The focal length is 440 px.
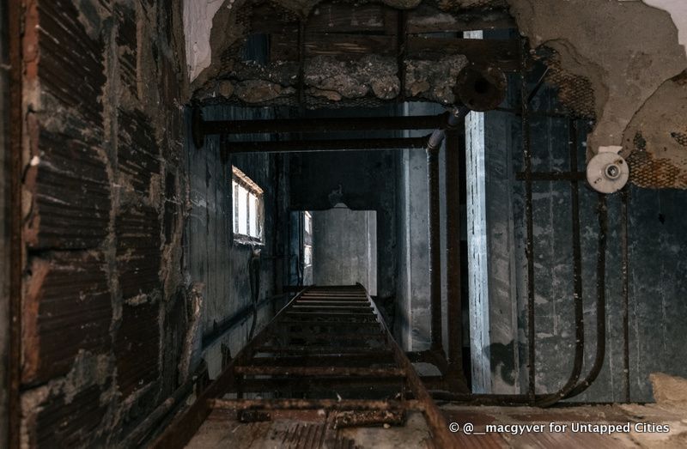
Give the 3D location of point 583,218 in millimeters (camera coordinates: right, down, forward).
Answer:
(2277, -57, 4156)

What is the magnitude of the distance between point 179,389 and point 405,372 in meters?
1.11

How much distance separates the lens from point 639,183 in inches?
98.4

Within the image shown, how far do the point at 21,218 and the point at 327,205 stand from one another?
7.17m

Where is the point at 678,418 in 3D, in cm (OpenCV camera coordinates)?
(159, 92, 207)

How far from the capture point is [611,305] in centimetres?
413

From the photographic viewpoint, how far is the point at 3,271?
3.46 ft

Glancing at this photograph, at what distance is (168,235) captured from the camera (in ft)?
6.96

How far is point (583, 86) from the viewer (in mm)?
2520

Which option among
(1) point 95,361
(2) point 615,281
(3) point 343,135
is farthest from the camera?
(3) point 343,135

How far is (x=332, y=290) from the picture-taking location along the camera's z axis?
23.3 ft

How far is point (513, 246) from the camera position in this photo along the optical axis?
4.20 m

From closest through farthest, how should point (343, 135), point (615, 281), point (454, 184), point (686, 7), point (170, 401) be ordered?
point (170, 401) → point (686, 7) → point (454, 184) → point (615, 281) → point (343, 135)

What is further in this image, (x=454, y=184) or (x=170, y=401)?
(x=454, y=184)

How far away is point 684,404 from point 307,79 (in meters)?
2.66

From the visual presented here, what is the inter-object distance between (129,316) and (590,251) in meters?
4.01

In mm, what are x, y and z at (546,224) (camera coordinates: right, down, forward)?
(1941, 0, 4188)

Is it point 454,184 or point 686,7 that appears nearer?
point 686,7

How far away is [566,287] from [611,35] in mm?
2467

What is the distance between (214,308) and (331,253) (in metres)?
12.7

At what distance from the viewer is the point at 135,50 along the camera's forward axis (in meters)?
1.76

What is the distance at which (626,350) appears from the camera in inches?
90.0

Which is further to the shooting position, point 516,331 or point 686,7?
point 516,331
